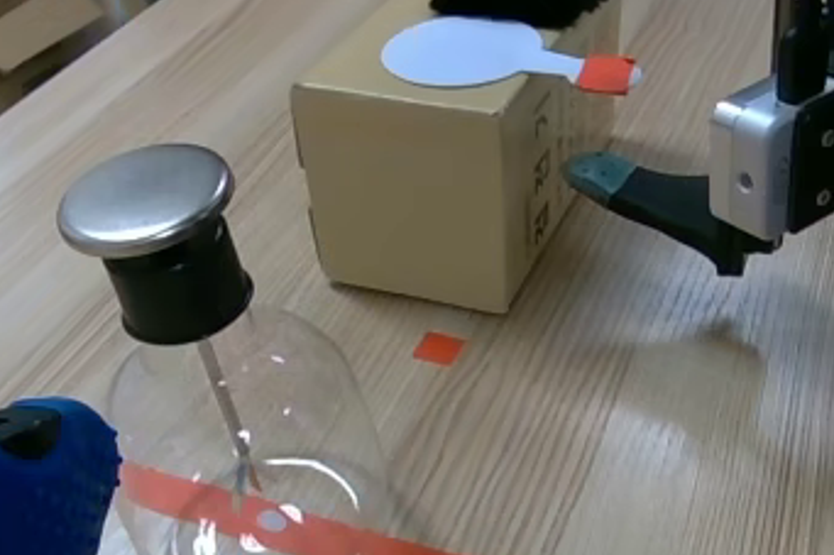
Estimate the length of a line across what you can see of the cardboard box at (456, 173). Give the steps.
Physical size ≈ 13.1 cm
Edges: (341, 45), (534, 259)
Apparent size = √((534 − 341)² + (259 − 45)²) = 288 px
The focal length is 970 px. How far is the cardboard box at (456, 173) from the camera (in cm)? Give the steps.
Depth = focal length × physical size / apparent size = 970 × 13.1 / 288 = 44.1 cm
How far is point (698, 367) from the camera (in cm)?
41.1
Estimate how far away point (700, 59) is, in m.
0.61
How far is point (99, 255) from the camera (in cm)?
25.2
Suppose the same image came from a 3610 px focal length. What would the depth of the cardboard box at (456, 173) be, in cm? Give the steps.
Depth = focal length × physical size / apparent size = 3610 × 13.1 / 288 = 164.2 cm
